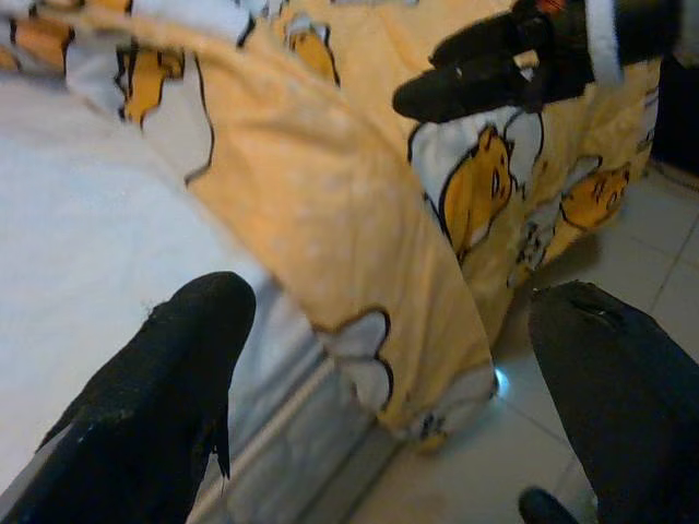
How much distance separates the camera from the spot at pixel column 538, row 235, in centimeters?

The camera is 69.9 centimeters from the spot at pixel column 538, row 235.

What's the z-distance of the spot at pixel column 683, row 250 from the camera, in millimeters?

It's roughly 1048 millimeters from the lens.

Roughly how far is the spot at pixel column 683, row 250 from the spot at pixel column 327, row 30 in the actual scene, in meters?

Around 0.993 meters.

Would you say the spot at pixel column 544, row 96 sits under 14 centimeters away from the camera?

no

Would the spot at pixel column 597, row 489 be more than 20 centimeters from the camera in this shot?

no

